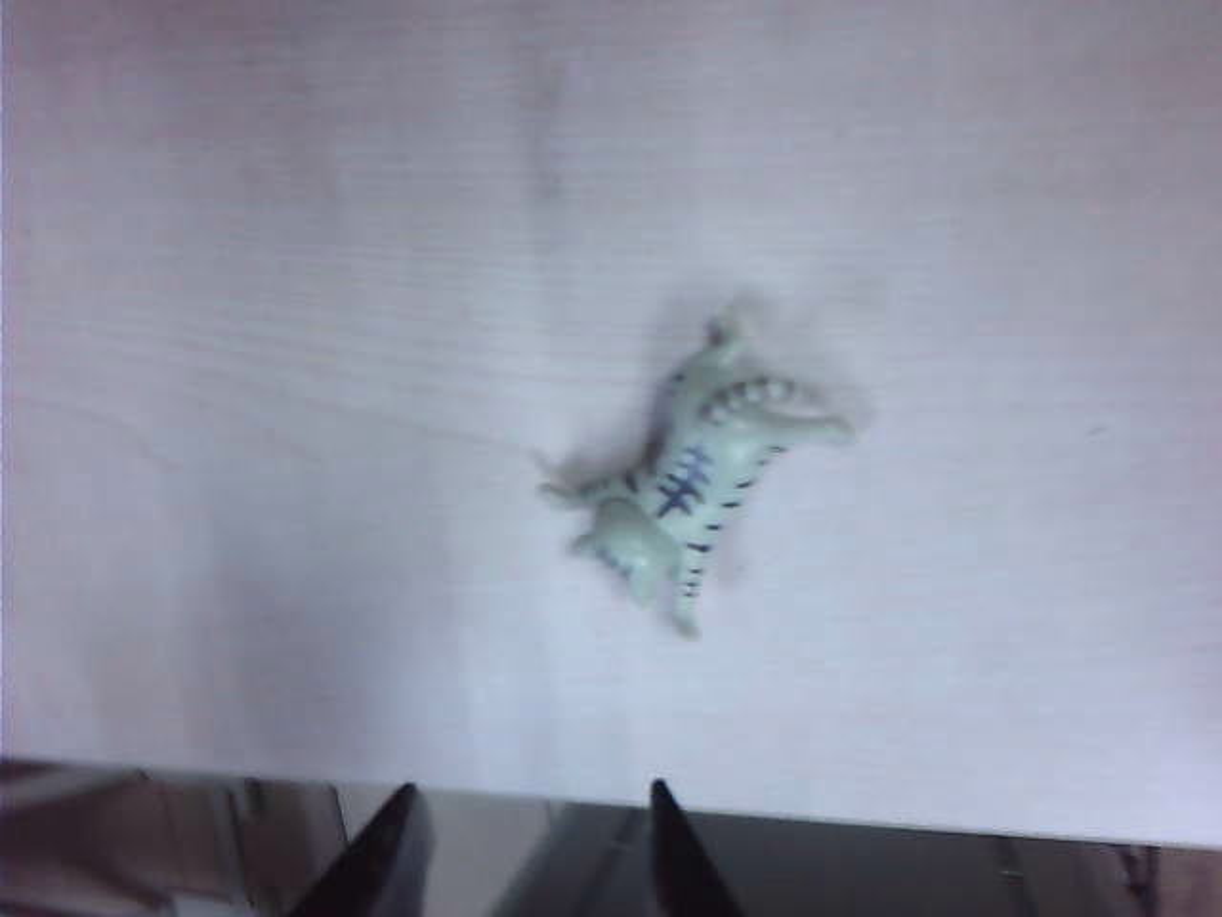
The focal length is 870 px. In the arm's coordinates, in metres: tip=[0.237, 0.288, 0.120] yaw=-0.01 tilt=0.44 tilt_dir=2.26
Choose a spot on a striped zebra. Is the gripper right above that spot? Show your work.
Striped zebra: at (688, 488)
Where the gripper would land: (706, 555)
Error right in the picture ≈ -0.001 m
Error up in the picture ≈ 0.017 m
Picture right, in the arm's axes = (cos(yaw), sin(yaw)) = (cos(-0.01), sin(-0.01)) = (1.000, -0.010)
Picture up, in the arm's axes = (-sin(yaw), cos(yaw)) = (0.010, 1.000)
Move = error right * picture right + error up * picture up = -0.001 * (1.000, -0.010) + 0.017 * (0.010, 1.000) = (-0.001, 0.017) m
Goal = tip + move = (0.237, 0.288) + (-0.001, 0.017) = (0.236, 0.305) m
Length of the move = sqrt((-0.001)^2 + 0.017^2) = 0.017 m
Lined up (within 0.02 m)? 0.017 < 0.02, so yes
